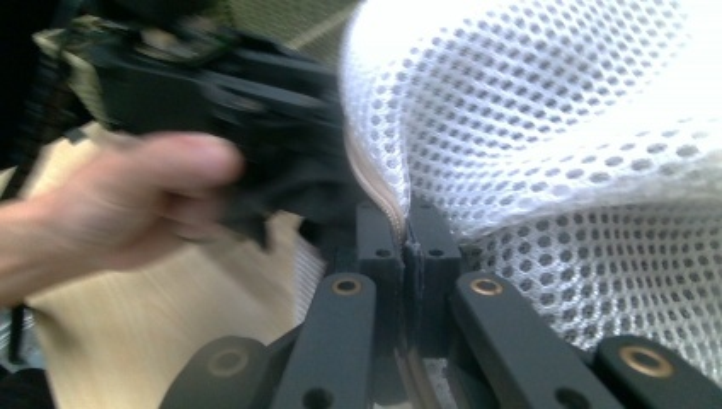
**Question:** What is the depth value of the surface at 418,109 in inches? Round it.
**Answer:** approx. 4 inches

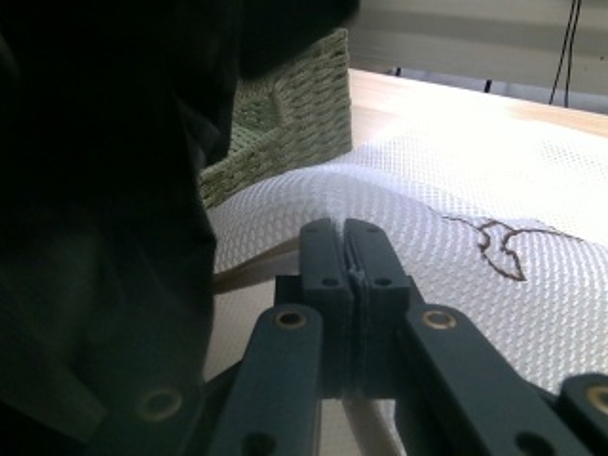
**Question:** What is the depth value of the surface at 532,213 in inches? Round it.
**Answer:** approx. 11 inches

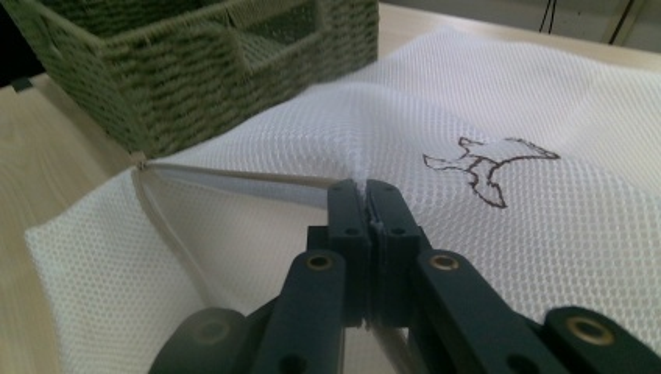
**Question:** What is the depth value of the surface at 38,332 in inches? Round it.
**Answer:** approx. 8 inches

